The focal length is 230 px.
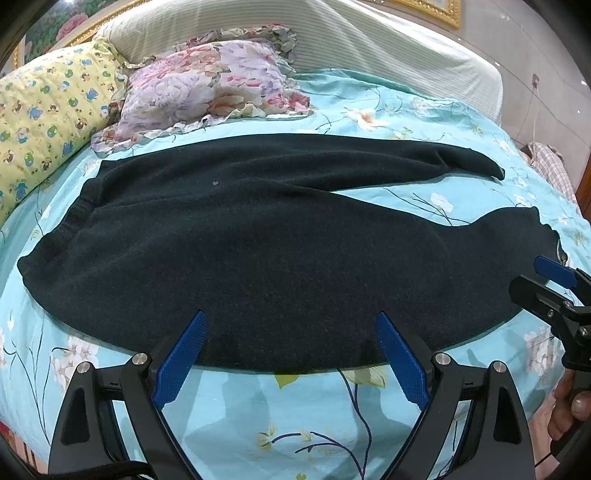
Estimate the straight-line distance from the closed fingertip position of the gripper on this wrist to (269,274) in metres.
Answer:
0.04

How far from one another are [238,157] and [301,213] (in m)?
0.13

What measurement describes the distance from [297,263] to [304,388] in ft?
0.28

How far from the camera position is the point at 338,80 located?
0.44 metres

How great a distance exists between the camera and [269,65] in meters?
0.37

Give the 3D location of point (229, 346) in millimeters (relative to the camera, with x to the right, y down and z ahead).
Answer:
(-37, 58, 124)

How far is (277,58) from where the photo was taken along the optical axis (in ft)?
1.30

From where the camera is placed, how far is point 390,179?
0.824ft

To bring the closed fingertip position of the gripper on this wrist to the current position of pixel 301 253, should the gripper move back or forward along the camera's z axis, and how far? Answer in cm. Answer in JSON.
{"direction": "forward", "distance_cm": 4.1}

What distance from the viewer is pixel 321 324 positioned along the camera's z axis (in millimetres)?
136

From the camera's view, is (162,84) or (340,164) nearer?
(340,164)

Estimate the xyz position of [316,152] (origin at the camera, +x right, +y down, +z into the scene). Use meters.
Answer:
(0.032, -0.117, 0.261)

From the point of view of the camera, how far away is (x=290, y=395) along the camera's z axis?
0.354ft

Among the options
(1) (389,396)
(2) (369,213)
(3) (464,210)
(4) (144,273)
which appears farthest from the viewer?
(3) (464,210)

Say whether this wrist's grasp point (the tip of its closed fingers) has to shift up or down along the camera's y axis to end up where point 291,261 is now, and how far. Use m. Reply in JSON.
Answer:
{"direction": "up", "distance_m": 0.025}

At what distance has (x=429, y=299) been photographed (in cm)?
14.8

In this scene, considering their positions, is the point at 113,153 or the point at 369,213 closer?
the point at 369,213

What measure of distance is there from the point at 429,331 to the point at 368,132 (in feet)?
1.22

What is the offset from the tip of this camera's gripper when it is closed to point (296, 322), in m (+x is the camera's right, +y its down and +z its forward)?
(0.004, 0.011, 0.006)

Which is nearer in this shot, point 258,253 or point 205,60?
point 258,253

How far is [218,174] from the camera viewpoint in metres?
0.25

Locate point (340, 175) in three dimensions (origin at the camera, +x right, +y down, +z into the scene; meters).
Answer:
(0.055, -0.081, 0.241)

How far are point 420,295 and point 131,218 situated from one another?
27.8 centimetres

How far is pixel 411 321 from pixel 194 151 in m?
0.31

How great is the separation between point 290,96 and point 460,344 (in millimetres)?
508

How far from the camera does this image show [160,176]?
246mm

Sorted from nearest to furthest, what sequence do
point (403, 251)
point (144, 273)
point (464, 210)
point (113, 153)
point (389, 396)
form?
point (389, 396) < point (144, 273) < point (403, 251) < point (464, 210) < point (113, 153)
